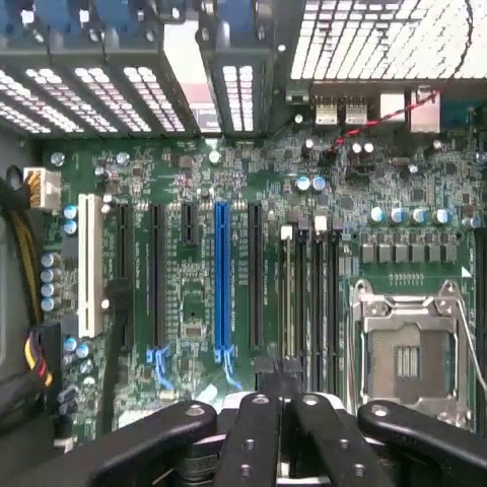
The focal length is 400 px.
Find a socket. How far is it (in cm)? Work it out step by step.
Pixel: (410, 350)
Endpoints: (362, 349), (467, 350)
Span in pixels = sqrt((467 - 362)^2 + (350 - 349)^2) = 105 px
Physical span ≈ 6.7 cm
Depth = focal length * physical span / span in pixels = 400 * 6.7 / 105 = 25.5 cm
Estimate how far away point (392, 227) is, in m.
0.255
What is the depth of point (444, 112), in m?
0.247
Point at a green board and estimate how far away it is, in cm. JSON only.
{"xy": [187, 304], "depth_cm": 25.5}
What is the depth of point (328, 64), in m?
0.202
